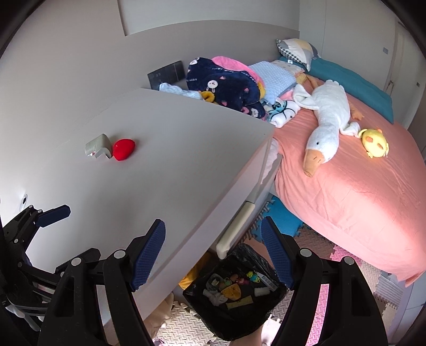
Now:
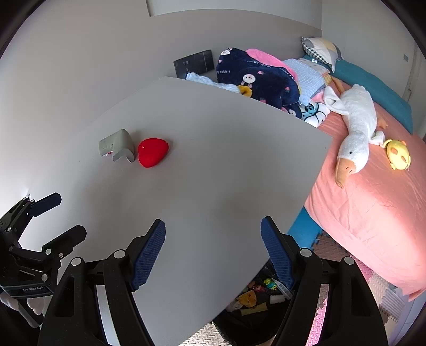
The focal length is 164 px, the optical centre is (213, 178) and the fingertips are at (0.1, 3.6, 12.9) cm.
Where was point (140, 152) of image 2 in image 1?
[114, 150]
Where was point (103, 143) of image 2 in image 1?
[88, 145]
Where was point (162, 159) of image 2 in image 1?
[130, 154]
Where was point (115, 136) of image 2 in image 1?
[97, 140]
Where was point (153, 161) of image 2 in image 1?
[124, 155]
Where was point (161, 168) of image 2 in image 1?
[132, 163]
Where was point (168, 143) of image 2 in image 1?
[135, 142]
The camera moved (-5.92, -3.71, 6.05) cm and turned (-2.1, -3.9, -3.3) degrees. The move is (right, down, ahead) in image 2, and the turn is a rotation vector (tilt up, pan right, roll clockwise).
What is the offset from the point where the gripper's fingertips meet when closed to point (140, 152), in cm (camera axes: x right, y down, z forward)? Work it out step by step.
Match in image 1: (114, 150)
Lens distortion: too large to triangulate
Depth ≈ 21.2 cm
Right of the camera ≈ -10.2 cm
Down from the camera ≈ -3.6 cm
From the fingertips = (right, down, depth) - fingertips = (-10.2, -3.6, 21.2) - (0.1, 3.6, 12.9) = (-10.3, -7.2, 8.3) cm
Would closing now pinch that exact spot? no
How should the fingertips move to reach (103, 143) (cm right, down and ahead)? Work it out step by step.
Match in image 1: (88, 145)
Lens distortion: too large to triangulate
Depth ≈ 22.3 cm
Right of the camera ≈ -18.2 cm
Down from the camera ≈ -5.8 cm
From the fingertips = (right, down, depth) - fingertips = (-18.2, -5.8, 22.3) - (0.1, 3.6, 12.9) = (-18.3, -9.4, 9.4) cm
Would closing now pinch that exact spot? no
